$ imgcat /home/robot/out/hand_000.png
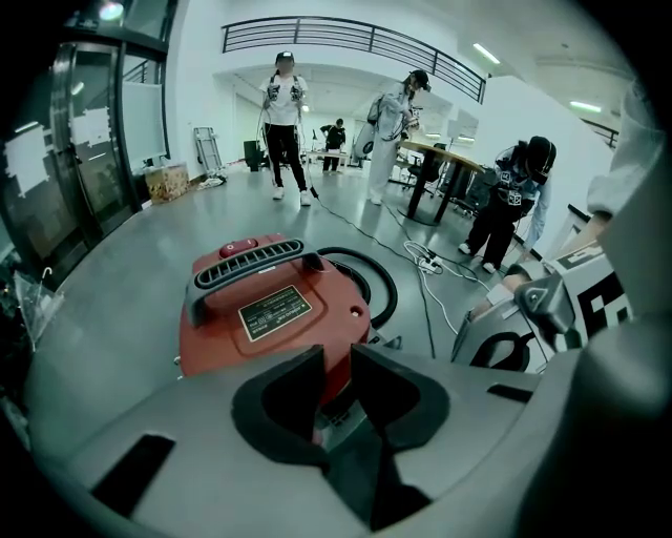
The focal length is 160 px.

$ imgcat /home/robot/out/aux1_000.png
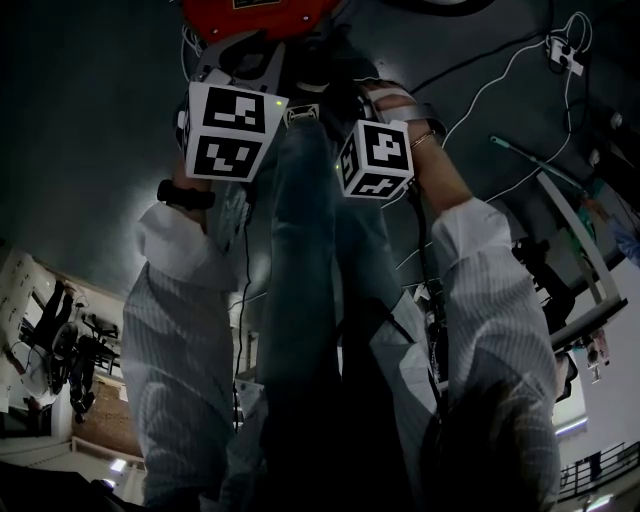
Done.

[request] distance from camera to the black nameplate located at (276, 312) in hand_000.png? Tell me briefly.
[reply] 5.5 in, roughly.
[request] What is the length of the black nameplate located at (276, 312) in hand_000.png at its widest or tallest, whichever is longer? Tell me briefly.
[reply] I make the black nameplate located at (276, 312) in hand_000.png about 2.4 in.
